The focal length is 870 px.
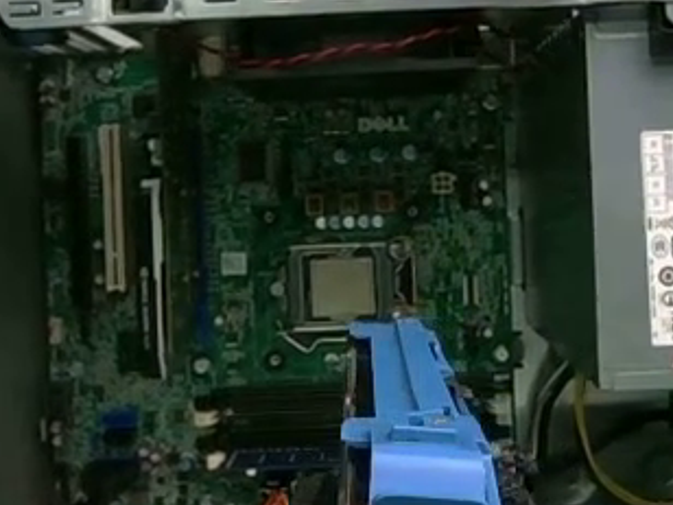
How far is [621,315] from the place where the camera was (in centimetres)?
31.1

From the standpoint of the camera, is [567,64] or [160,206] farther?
[160,206]

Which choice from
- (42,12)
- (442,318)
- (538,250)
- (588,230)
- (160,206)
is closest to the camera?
(42,12)

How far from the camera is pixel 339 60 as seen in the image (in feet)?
0.992

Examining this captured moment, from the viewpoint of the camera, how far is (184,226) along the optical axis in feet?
1.356

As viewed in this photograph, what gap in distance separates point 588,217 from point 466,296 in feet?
0.477

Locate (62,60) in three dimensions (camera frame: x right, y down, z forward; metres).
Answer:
(-0.144, -0.101, 0.449)

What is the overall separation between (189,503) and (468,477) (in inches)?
14.31

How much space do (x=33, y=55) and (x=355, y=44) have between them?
0.723 ft

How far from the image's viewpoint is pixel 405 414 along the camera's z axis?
164mm

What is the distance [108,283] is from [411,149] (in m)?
0.168

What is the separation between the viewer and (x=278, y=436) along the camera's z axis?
1.487ft

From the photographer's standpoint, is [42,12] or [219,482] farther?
[219,482]

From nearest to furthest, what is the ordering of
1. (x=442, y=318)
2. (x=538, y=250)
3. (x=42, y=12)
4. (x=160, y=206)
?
(x=42, y=12), (x=160, y=206), (x=538, y=250), (x=442, y=318)

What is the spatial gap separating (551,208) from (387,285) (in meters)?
0.102

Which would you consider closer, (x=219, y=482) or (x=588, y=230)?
(x=588, y=230)

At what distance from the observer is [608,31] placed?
303 mm

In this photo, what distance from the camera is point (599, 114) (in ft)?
1.002

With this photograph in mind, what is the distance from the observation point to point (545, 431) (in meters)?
0.457

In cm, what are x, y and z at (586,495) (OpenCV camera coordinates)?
(13.2, 12.7, 46.5)

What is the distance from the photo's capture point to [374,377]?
193mm

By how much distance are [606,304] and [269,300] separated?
0.195 meters

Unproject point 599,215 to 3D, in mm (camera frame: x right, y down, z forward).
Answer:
(95, -14, 309)
